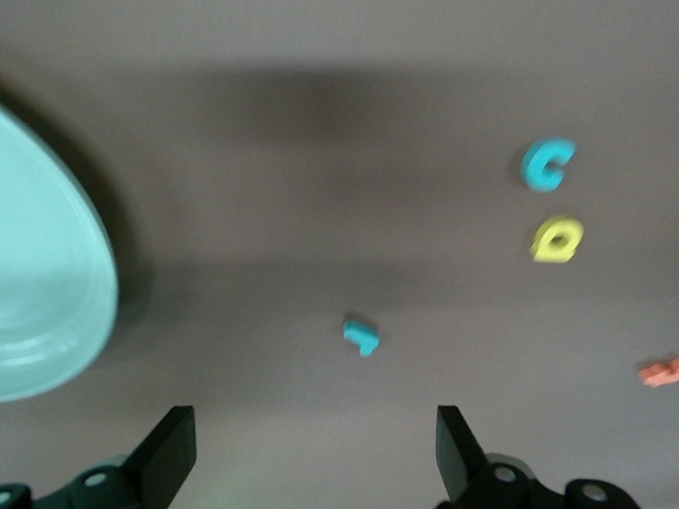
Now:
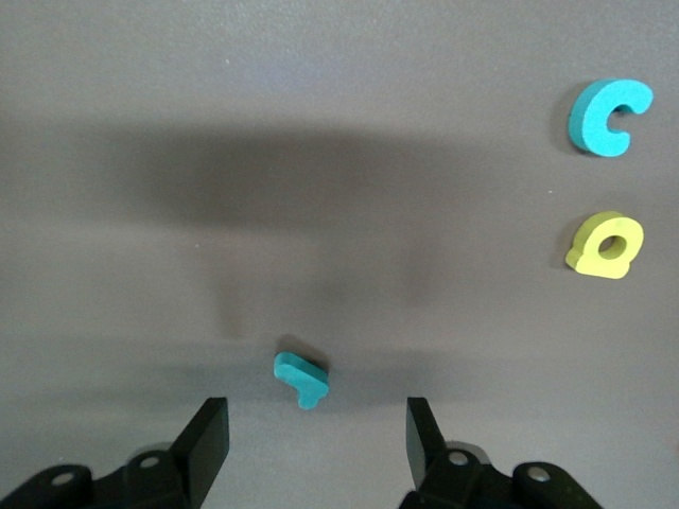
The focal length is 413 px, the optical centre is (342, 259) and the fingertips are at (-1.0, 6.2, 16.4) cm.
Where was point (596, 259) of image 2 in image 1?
[549, 251]
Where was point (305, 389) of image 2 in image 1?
[363, 344]
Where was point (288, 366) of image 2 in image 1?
[351, 331]
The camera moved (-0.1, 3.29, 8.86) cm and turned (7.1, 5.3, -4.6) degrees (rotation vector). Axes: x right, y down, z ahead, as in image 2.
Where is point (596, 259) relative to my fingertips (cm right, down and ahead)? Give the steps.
In image 1: (549, 251)
Lens distortion: small
With the camera's turn undone = (549, 251) rotated by (-7.1, -5.3, 4.6) degrees = (502, 316)
Disparity in x = 502 − 596 = -94 px
Pixels from centre = 502 − 342 = 160 px
Depth = (focal length × move right − pixels from centre × move ahead) ÷ disparity = (413 × (-0.1) − 160 × 8.86) ÷ (-94) = (-41.3 − 1417.6) ÷ (-94) = -1458.9 ÷ (-94) = 15.5 cm
Right of the camera ≈ 9.7 cm
Down from the camera ≈ 0.0 cm
From the fingertips = (right, down, depth) − fingertips = (9.7, 0.0, 15.5) − (-1.0, 6.2, 16.4) = (10.7, -6.2, -0.9) cm
Between the fingers? no
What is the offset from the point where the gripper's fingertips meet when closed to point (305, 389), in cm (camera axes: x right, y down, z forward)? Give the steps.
In image 1: (363, 344)
Lens distortion: small
With the camera's turn undone = (363, 344) rotated by (-7.1, -5.3, 4.6) degrees = (316, 399)
Disparity in x = 316 − 305 = 11 px
Pixels from centre = 316 − 342 = -26 px
Depth = (focal length × move right − pixels from centre × move ahead) ÷ disparity = (413 × (-0.1) − (-26) × 8.86) ÷ 11 = (-41.3 − (-230.36)) ÷ 11 = 189.06 ÷ 11 = 17.2 cm
Right of the camera = (x − centre x) × depth ÷ focal length = (305 − 342) × 17.2 ÷ 413 = -1.5 cm
Down from the camera = (y − centre y) × depth ÷ focal length = (389 − 259) × 17.2 ÷ 413 = 5.4 cm
From the fingertips = (right, down, depth) − fingertips = (-1.5, 5.4, 17.2) − (-1.0, 6.2, 16.4) = (-0.5, -0.8, 0.8) cm
Between the fingers? maybe
